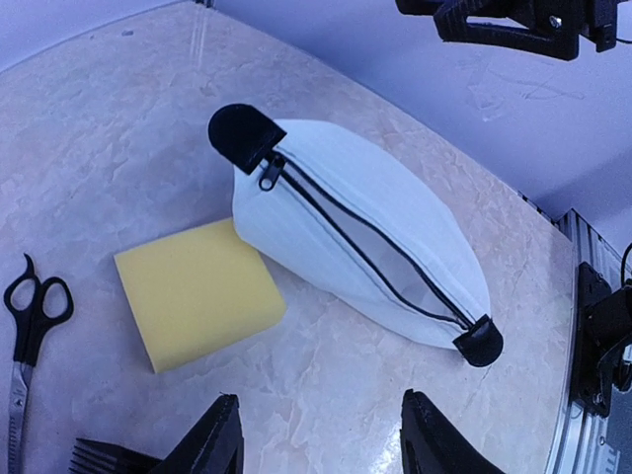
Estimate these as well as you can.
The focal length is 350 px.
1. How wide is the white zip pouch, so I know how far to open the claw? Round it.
4 in
